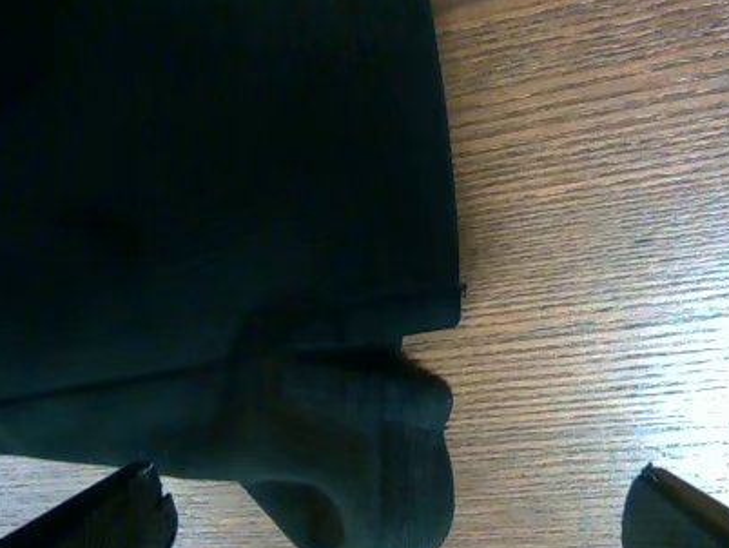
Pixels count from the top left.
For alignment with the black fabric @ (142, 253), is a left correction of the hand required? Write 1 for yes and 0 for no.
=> 1
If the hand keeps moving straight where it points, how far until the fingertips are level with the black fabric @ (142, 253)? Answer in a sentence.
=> In the gripper's forward direction, the gap from the tips to the black fabric @ (142, 253) measures 2.4 inches.
